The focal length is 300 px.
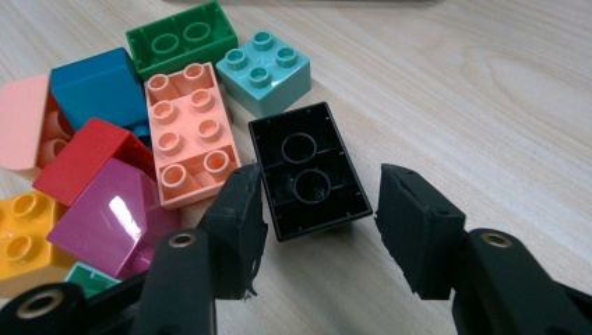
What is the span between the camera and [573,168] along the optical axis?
0.124m

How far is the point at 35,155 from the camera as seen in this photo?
109 millimetres

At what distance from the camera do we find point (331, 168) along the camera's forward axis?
0.102 metres

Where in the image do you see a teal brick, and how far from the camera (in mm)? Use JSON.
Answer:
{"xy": [263, 62], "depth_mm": 139}

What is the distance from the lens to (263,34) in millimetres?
145

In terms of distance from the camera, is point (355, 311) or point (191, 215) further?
point (191, 215)

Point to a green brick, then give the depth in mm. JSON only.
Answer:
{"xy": [183, 38], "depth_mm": 155}

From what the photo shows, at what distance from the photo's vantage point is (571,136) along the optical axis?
131 millimetres

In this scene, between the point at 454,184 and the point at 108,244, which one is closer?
the point at 108,244

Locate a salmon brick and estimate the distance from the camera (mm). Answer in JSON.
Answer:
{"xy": [189, 131], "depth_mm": 122}

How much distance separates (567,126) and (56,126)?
0.726 ft

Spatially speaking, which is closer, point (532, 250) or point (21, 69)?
point (532, 250)

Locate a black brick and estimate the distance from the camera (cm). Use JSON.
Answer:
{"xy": [312, 170], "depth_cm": 9.3}

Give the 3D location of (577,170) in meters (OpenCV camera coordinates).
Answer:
(0.115, 0.002, 0.123)

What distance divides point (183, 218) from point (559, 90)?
0.180 m

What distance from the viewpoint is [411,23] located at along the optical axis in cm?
17.0

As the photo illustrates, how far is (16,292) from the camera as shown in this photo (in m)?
0.111

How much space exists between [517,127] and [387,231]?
94 millimetres

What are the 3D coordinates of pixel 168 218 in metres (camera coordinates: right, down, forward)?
(-0.046, 0.019, 0.110)

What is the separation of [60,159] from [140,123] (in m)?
0.035

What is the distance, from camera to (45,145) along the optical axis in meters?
0.120
